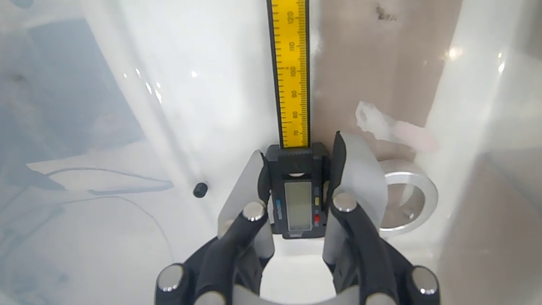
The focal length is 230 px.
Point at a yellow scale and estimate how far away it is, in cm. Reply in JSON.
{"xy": [285, 33], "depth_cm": 8.5}
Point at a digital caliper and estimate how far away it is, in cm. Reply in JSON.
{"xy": [297, 199], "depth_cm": 12.0}
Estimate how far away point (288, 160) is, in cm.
11.1
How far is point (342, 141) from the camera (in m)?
0.111
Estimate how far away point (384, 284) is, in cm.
6.2
